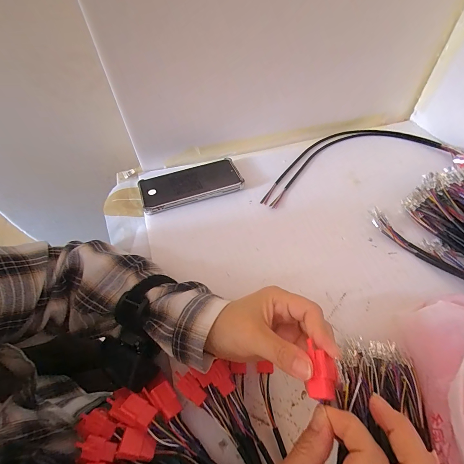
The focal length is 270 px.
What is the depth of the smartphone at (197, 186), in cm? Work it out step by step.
Opposite edges: (141, 197), (240, 173)
Physical size parallel to the image plane ≈ 16.6 cm
Apparent size = sqrt((240 - 141)^2 + (197 - 173)^2) = 102 px
Distance from the camera = focal length * physical size / apparent size = 270 * 16.6 / 102 = 43.9 cm
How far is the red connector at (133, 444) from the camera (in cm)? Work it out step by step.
Opposite edges: (118, 445), (156, 445)
Physical size parallel to the image plane ≈ 3.3 cm
Apparent size = 156 - 118 = 38 px
Distance from the camera = focal length * physical size / apparent size = 270 * 3.3 / 38 = 23.4 cm
